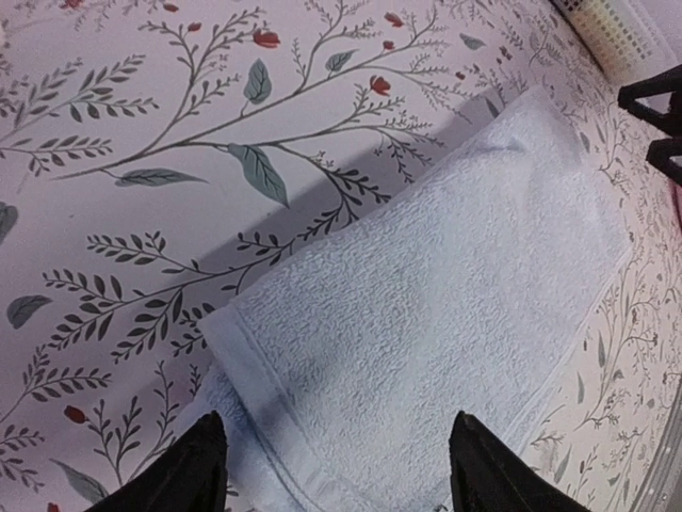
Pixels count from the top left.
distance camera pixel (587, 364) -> 9.0 inches
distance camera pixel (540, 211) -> 8.6 inches
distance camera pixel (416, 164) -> 7.9 inches
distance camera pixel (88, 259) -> 5.0 inches
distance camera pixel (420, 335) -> 6.0 inches
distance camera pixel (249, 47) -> 7.0 inches
